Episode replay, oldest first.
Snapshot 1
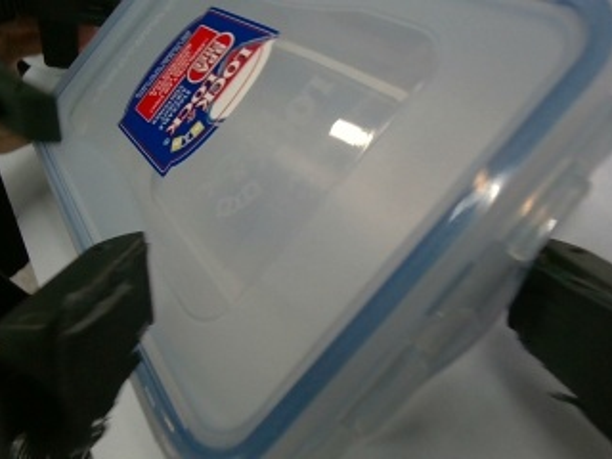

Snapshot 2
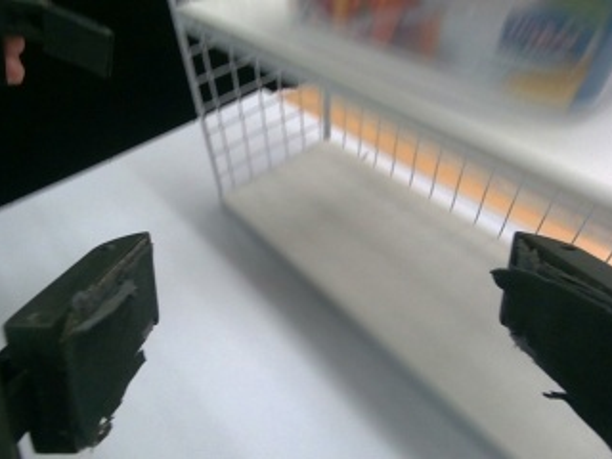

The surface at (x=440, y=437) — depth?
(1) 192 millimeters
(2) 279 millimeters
2
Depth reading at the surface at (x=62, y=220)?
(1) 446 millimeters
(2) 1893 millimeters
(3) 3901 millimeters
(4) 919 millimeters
1
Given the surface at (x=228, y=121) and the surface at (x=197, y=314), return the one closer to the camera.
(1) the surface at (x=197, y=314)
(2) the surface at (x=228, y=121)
1
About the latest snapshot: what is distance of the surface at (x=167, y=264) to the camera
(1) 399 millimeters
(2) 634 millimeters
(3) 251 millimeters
1
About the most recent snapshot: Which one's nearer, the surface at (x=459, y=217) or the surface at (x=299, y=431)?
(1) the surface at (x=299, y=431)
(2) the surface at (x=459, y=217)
1
